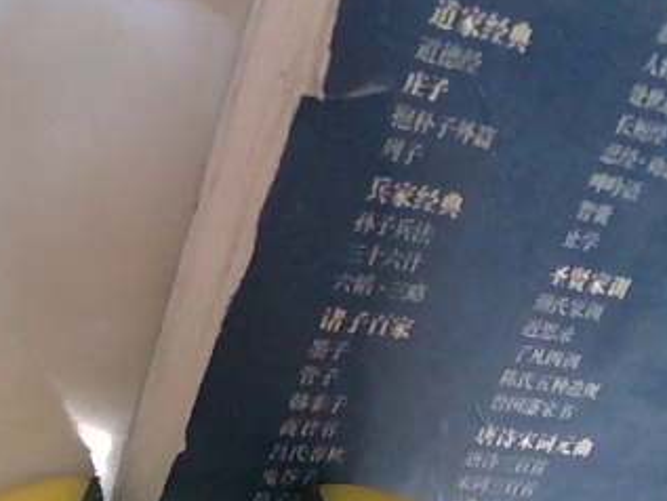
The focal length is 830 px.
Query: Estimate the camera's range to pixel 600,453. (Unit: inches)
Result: I'd say 4.2 inches.
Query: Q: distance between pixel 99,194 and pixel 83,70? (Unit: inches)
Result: Somewhere around 0.5 inches.
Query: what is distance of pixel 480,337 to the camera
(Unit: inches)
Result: 3.7 inches from the camera.
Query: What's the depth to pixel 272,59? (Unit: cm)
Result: That's 7.5 centimeters.
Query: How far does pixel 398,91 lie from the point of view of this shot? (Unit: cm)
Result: I'd estimate 7.8 centimeters.
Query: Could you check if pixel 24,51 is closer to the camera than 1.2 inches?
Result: no
